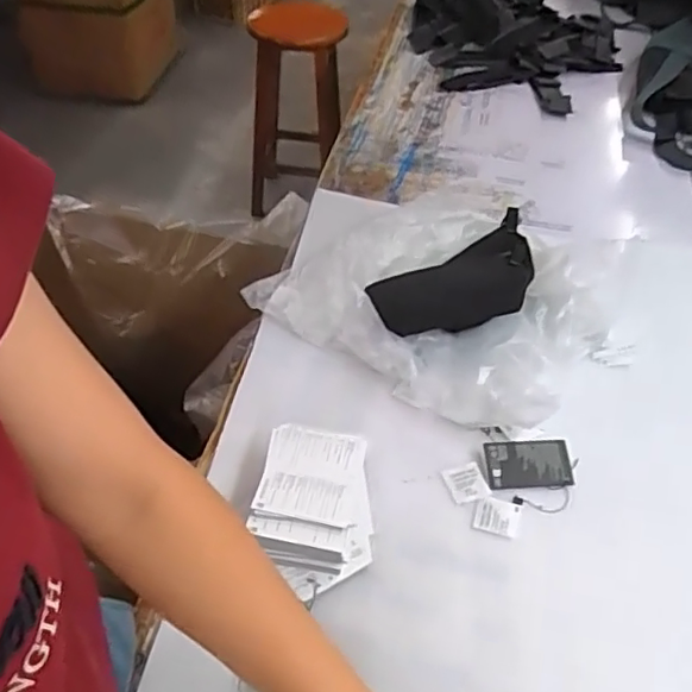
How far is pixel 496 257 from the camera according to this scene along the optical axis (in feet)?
2.778

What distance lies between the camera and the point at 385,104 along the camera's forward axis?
1280 millimetres

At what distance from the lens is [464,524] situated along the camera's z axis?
66.8 centimetres

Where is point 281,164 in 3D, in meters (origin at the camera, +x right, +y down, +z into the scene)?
(-0.214, -0.599, 2.269)

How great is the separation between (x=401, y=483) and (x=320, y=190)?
0.546 metres

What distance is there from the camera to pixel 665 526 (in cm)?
75.3

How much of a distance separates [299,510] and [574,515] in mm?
316

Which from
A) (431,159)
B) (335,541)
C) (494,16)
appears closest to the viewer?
(335,541)

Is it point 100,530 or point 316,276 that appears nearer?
point 100,530

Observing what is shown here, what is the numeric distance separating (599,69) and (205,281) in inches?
36.84

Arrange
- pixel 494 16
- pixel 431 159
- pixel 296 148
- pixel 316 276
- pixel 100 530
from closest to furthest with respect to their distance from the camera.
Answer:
pixel 100 530 < pixel 316 276 < pixel 431 159 < pixel 494 16 < pixel 296 148

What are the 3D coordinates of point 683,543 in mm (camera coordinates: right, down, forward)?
(365, 215, 745)

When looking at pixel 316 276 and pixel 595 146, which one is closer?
pixel 316 276

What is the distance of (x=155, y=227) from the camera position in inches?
48.14

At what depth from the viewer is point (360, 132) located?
120.3 centimetres

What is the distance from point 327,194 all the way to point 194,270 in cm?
28.9

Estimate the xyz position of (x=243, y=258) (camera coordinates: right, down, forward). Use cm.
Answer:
(-18.2, -15.4, 121.2)

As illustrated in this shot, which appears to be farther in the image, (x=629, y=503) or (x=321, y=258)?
(x=321, y=258)

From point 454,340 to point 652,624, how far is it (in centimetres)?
36.9

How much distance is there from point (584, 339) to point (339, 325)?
0.300m

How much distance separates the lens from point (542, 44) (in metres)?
1.412

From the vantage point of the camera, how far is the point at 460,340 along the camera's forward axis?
31.74 inches

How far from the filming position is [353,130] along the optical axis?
3.961ft
